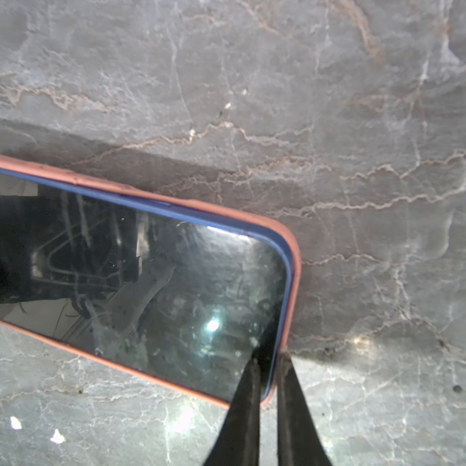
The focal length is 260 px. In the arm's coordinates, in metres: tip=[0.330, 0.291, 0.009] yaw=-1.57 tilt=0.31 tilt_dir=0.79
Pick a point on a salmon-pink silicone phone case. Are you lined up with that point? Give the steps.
Salmon-pink silicone phone case: pixel (80, 181)
Spot straight below the gripper: (264, 373)
Error right in the image: about -0.064 m
Error up in the image: about 0.063 m
Image right, in the arm's axes = (cos(yaw), sin(yaw)) = (cos(-1.57), sin(-1.57)) = (0.001, -1.000)
Image up, in the arm's axes = (-sin(yaw), cos(yaw)) = (1.000, 0.001)
Move = error right * image right + error up * image up = -0.064 * (0.001, -1.000) + 0.063 * (1.000, 0.001) = (0.063, 0.064) m
Goal = tip + move = (0.330, 0.291) + (0.063, 0.064) = (0.393, 0.355) m
Distance to move = sqrt(0.063^2 + 0.064^2) = 0.090 m
Lined up (within 0.02 m)? 0.090 >= 0.02, so no
